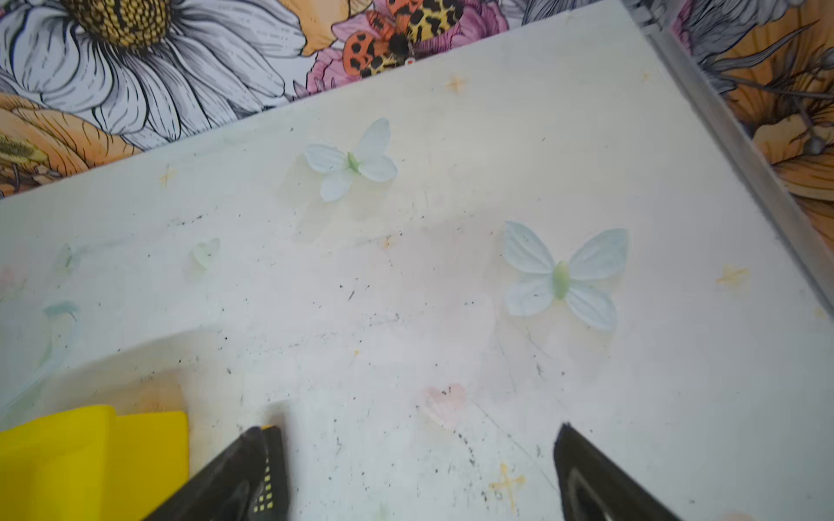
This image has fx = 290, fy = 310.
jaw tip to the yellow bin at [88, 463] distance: 9.6 inches
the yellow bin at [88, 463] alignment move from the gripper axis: 8.3 inches to the left and 4.2 inches down
